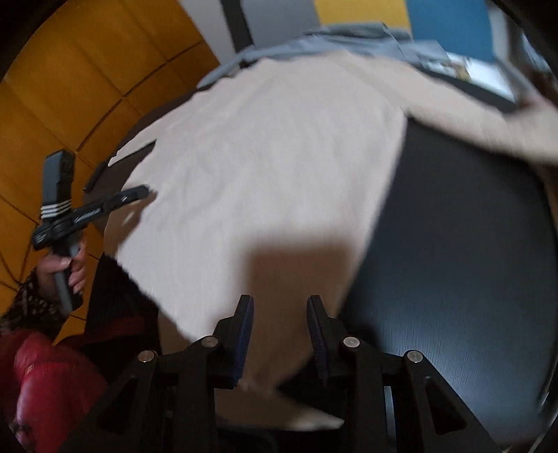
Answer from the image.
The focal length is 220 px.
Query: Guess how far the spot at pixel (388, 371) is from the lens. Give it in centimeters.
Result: 6.4 centimeters
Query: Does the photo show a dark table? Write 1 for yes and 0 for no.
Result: 1
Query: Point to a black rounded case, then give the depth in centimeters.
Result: I can't see the black rounded case here.
